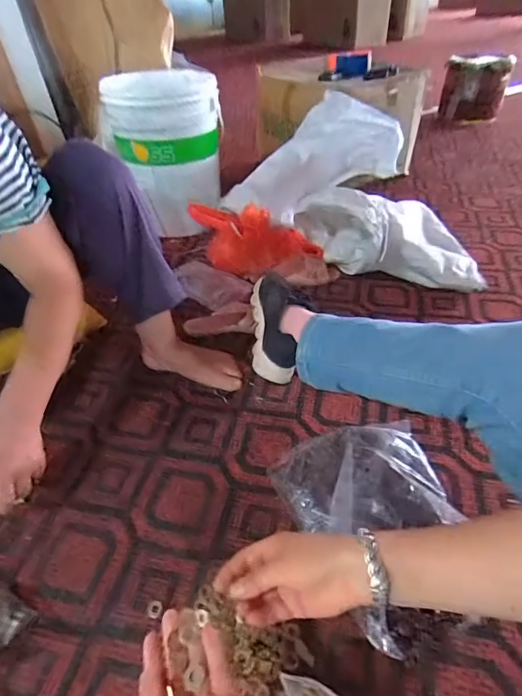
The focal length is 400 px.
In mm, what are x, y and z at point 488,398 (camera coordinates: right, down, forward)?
(244, 54, 431)

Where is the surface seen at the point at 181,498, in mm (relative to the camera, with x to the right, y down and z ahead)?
(-113, 214, 571)

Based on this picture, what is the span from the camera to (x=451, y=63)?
183.1 centimetres

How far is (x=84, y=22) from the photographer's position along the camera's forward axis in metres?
1.241

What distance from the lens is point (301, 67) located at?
54.39 inches

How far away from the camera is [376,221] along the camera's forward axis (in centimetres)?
77.3

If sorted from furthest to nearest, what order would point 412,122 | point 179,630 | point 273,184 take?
point 412,122 > point 273,184 > point 179,630

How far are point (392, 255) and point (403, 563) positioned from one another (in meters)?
0.662

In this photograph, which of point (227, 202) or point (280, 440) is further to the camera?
point (227, 202)

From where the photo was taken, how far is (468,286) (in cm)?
90.0

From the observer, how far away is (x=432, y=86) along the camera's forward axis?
216.8cm

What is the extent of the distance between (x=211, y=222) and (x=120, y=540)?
2.307 ft

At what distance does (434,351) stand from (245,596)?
0.351 metres

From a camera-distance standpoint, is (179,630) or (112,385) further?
(112,385)

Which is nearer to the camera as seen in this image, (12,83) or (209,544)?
(209,544)

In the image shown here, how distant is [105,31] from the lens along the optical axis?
125.7 centimetres

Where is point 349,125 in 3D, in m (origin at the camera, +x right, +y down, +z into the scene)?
(0.240, -0.605, 1.091)

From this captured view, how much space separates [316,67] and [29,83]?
0.920m

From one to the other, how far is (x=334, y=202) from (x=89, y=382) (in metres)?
0.600

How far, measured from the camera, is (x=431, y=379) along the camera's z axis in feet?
1.603

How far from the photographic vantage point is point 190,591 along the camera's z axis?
0.487 metres

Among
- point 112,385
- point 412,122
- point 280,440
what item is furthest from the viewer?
point 412,122

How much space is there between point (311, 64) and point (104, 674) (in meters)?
1.642
